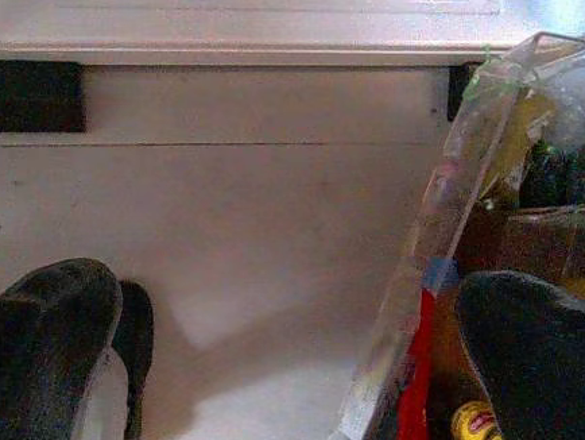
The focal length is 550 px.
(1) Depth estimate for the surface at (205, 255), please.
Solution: Approximately 62.6 centimeters.
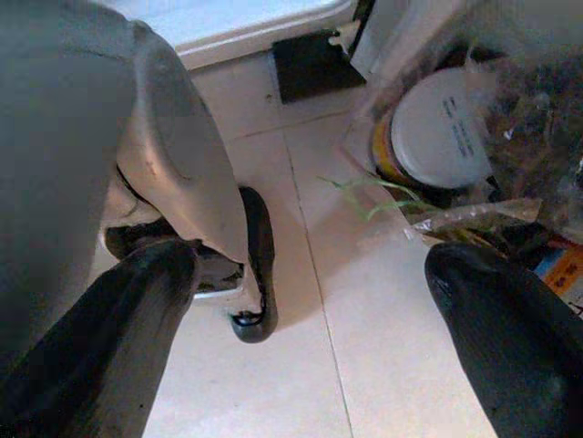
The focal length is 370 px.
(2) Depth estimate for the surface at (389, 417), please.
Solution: Approximately 53.1 centimeters.
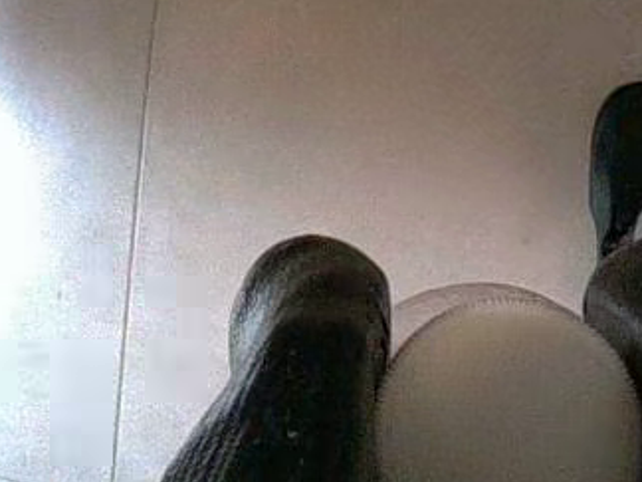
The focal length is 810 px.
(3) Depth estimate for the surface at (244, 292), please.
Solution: Approximately 10.4 centimeters.
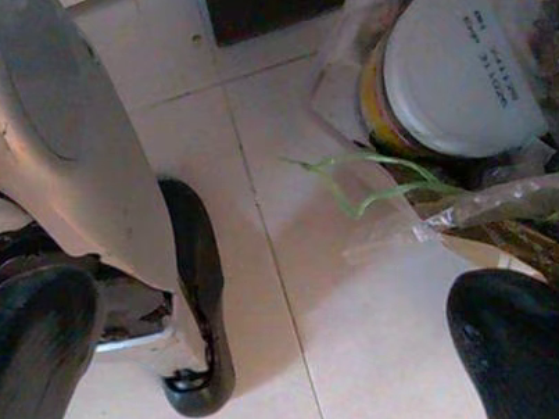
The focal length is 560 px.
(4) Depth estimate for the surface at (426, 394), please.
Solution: Approximately 52.4 centimeters.
